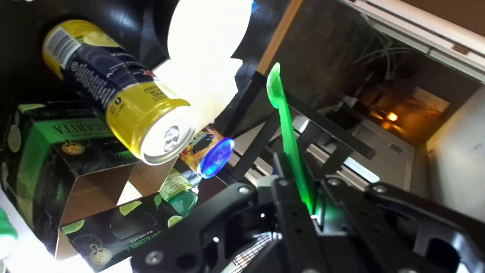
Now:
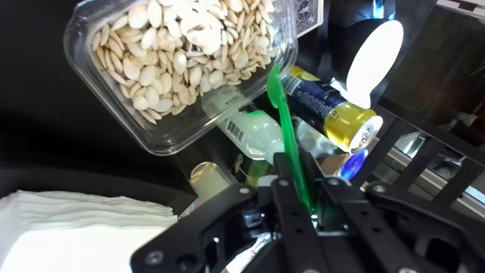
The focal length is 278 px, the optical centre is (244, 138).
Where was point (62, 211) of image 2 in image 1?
out of view
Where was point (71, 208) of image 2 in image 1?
out of view
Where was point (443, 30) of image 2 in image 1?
[333, 19]
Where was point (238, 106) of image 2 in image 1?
out of view
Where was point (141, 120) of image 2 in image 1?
out of view
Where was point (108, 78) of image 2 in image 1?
out of view
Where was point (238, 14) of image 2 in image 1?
out of view
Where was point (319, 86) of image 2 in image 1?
[108, 55]
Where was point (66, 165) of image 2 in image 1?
out of view
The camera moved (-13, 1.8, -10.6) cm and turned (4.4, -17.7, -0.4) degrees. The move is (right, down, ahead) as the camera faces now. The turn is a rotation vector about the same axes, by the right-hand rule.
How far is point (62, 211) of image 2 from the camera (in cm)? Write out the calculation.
In image 1: out of view, so can't triangulate
Depth ~ 24.2 cm
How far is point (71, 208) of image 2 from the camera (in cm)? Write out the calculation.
In image 1: out of view, so can't triangulate
Depth ~ 24.9 cm
